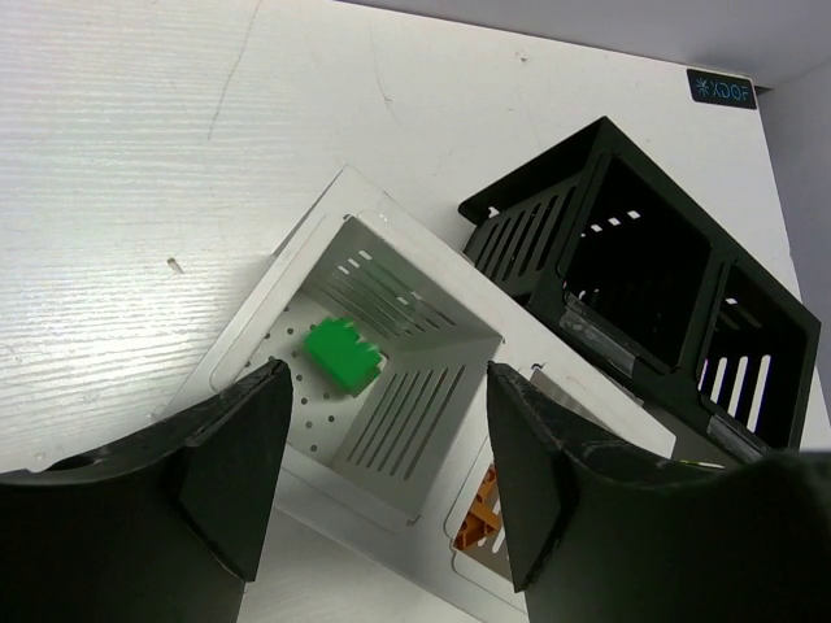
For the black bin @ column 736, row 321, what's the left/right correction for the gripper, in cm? Right: 20.5 centimetres.
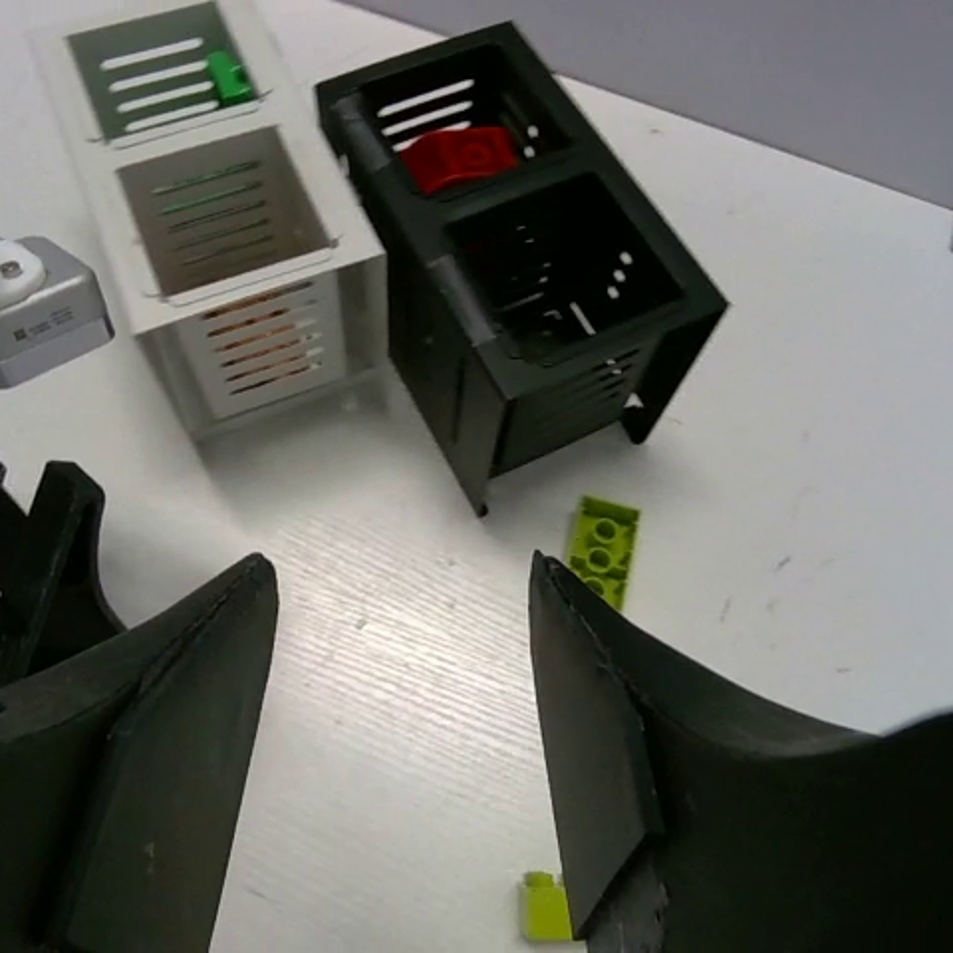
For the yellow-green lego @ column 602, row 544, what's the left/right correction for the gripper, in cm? Right: 9.0 centimetres.
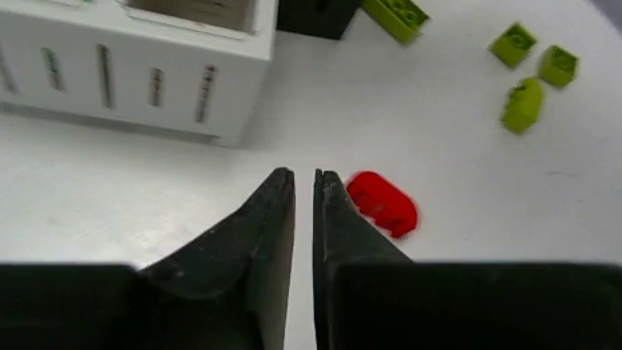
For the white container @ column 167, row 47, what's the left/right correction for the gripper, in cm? Left: 8.4 centimetres.
